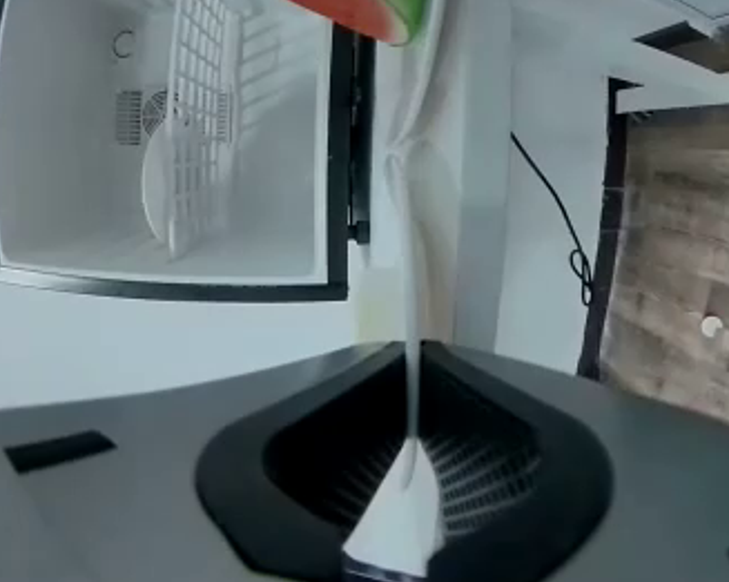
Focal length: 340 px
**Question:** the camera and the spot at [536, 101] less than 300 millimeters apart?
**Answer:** Nope

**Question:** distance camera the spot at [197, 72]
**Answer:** Close to 357 millimeters.

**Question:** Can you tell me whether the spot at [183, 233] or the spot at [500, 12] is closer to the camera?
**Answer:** The spot at [500, 12] is closest.

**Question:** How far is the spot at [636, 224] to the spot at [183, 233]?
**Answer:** 1002 millimeters

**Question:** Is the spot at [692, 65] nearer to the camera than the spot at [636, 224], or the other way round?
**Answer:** The spot at [692, 65] is nearer the lens.

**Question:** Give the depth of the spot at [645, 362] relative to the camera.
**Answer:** Around 767 millimeters.

